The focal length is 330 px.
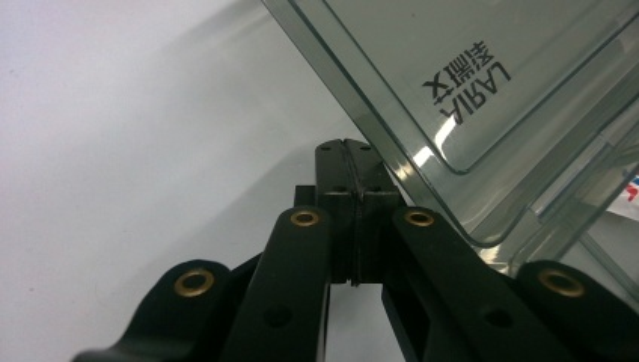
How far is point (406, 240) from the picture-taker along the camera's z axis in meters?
0.070

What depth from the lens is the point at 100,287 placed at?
9.5 cm

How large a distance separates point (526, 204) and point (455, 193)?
0.024m

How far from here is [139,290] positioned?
0.097m

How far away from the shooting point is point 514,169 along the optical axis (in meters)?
0.111

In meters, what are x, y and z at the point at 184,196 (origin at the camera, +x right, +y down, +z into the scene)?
(-0.043, 0.005, 0.105)

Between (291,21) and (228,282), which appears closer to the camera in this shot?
(228,282)

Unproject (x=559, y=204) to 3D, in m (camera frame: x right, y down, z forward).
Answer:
(0.080, 0.008, 0.108)

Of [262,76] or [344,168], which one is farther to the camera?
[262,76]

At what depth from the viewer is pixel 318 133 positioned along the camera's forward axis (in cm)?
11.6

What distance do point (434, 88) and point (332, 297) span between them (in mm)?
85

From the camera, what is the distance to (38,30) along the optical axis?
4.49 inches

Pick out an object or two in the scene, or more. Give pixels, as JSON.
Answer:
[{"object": "clear lid", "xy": [483, 97]}]

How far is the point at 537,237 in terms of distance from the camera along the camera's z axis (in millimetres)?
104

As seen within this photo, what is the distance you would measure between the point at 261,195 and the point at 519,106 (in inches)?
3.77

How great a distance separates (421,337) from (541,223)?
0.065m

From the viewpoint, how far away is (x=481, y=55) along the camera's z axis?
0.131 meters

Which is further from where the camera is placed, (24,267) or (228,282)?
(24,267)
